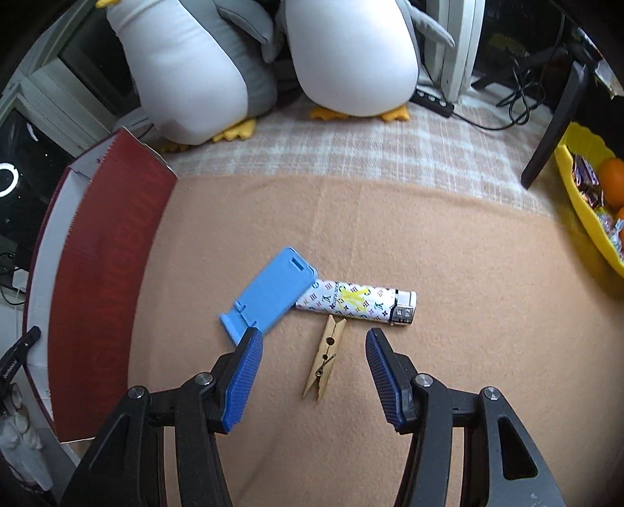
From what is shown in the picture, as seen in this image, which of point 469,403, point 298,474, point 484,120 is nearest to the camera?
point 469,403

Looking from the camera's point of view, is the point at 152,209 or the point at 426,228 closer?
the point at 426,228

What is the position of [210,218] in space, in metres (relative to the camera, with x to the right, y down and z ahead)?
(-0.098, -0.050, 0.212)

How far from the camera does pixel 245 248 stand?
195 mm

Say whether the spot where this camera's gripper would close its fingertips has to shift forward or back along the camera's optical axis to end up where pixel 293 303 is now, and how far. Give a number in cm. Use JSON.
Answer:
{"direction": "forward", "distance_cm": 3.5}

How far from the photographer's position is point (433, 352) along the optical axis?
14.7cm

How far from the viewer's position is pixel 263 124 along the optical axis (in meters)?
0.239

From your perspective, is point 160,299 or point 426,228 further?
point 160,299

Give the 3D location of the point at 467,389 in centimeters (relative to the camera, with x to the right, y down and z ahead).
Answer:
(11.2, 8.7, 13.3)

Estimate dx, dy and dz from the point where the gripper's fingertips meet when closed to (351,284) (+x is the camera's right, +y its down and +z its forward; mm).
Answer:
(24, -27, 33)

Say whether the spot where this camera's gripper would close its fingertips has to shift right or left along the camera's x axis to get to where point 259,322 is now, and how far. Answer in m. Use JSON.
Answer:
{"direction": "left", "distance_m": 0.039}

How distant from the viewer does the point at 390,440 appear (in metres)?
0.135

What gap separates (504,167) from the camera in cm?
17.1

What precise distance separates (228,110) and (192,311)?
0.678 ft

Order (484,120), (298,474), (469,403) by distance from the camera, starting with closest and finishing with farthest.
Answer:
1. (469,403)
2. (298,474)
3. (484,120)

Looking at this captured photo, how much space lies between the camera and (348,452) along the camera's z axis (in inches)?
5.41

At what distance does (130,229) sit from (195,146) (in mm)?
141

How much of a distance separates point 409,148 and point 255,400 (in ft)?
0.840

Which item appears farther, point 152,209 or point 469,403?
point 152,209

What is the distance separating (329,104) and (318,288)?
17.8 centimetres

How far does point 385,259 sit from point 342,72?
16.3 cm

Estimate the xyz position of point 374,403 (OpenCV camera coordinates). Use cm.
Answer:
(4.3, 9.2, 14.5)

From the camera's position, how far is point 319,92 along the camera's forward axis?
0.182 m

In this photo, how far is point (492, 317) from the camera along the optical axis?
14.3 cm

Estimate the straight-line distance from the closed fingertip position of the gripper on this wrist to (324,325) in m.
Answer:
0.038

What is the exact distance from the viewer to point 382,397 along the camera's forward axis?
0.083 meters

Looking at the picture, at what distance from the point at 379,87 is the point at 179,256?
24.4cm
